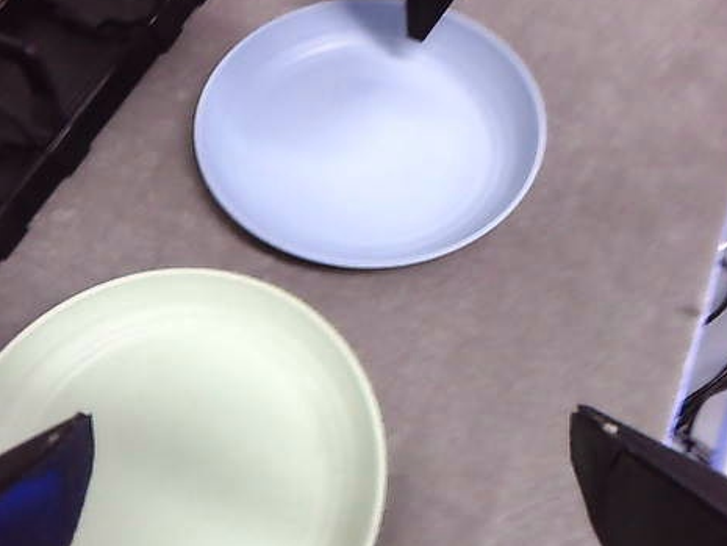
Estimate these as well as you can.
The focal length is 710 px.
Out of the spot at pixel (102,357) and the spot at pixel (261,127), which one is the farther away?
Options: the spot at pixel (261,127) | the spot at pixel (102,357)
the spot at pixel (261,127)
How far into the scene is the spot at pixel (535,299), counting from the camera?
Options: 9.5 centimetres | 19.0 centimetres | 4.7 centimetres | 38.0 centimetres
38.0 centimetres
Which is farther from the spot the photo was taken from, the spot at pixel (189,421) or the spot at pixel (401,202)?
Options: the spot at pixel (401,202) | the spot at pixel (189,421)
the spot at pixel (401,202)
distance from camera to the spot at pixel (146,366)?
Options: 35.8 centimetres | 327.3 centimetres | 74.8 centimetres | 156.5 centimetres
35.8 centimetres
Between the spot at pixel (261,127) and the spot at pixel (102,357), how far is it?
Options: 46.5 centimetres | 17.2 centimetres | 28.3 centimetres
17.2 centimetres
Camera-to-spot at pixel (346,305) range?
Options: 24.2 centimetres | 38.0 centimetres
38.0 centimetres
